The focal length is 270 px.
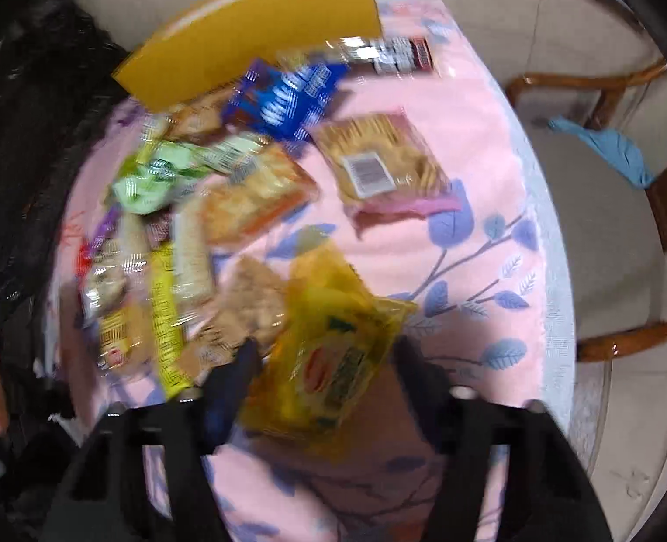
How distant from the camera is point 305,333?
11.5 cm

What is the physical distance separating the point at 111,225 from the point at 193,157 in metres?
0.137

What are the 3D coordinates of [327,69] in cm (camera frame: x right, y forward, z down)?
(-0.4, 18.1, -17.2)

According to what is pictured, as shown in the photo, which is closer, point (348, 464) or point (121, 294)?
point (348, 464)

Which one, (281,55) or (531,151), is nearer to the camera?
(531,151)

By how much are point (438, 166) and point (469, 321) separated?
0.098 m

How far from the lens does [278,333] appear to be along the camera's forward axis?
0.494 feet

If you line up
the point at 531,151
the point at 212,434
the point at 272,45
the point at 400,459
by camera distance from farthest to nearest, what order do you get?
the point at 272,45 → the point at 531,151 → the point at 400,459 → the point at 212,434

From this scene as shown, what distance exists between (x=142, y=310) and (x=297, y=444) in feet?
0.558

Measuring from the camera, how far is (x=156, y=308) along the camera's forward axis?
0.583ft

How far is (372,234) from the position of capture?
0.575ft

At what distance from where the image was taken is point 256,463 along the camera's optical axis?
0.148m

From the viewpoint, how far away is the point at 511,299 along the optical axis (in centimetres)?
14.0

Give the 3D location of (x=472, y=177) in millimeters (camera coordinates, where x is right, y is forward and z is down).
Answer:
(101, 167, -67)

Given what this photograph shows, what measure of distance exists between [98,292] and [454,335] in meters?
0.313

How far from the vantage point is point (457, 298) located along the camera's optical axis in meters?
0.150

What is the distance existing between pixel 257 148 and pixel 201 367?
168mm

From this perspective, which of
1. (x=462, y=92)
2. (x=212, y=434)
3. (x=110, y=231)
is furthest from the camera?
(x=110, y=231)

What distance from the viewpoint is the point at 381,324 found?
12.6 centimetres

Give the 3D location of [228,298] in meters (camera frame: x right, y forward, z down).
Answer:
(-0.066, 0.160, 0.017)

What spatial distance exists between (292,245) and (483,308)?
0.134 metres

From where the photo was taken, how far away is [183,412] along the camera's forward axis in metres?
0.063

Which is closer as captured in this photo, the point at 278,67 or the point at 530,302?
the point at 530,302
